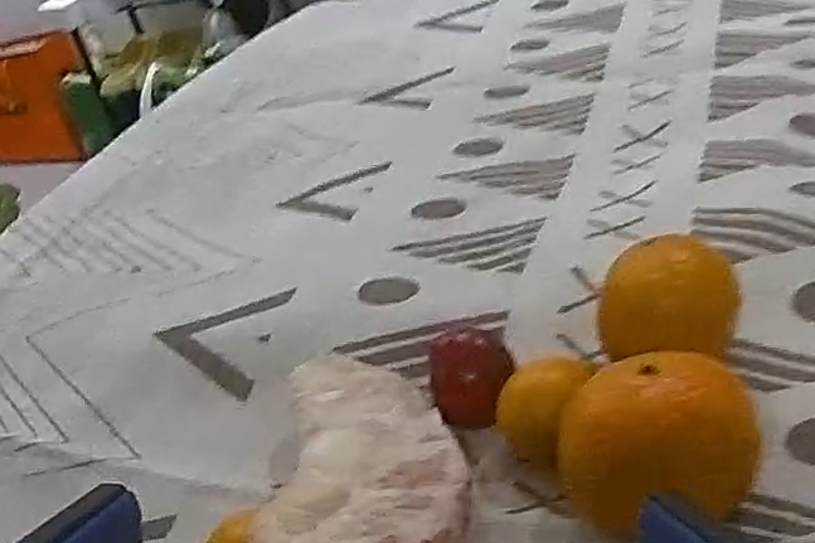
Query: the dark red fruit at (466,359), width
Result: 1.9 cm
